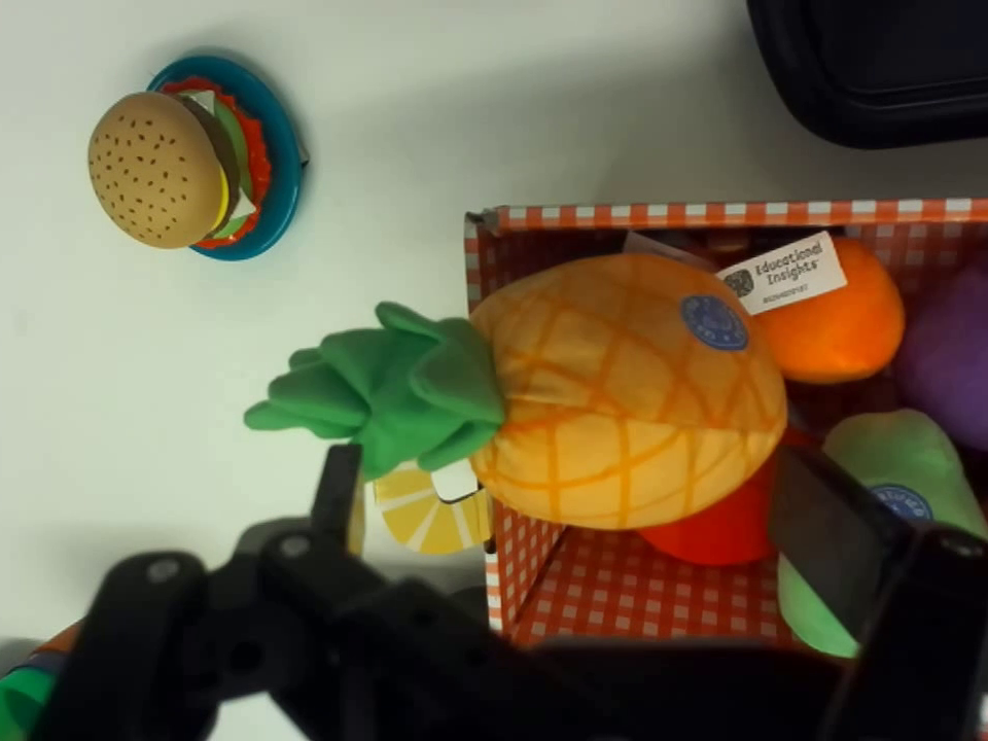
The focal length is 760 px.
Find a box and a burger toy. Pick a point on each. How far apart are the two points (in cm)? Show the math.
Box: pixel (580, 583), depth ≈ 34.0 cm
Burger toy: pixel (196, 161), depth ≈ 32.0 cm
Difference in the image plane ≈ 24.9 cm
Depth difference = 34.0 - 32.0 = 2.0 cm
Straight-line distance = sqrt(difference in the image plane^2 + depth difference^2) = sqrt(24.9^2 + 2.0^2) = 25.0 cm
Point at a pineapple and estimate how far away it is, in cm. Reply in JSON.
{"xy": [599, 389], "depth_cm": 19.2}
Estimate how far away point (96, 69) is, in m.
0.385
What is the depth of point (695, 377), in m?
0.196
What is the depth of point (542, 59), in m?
0.308
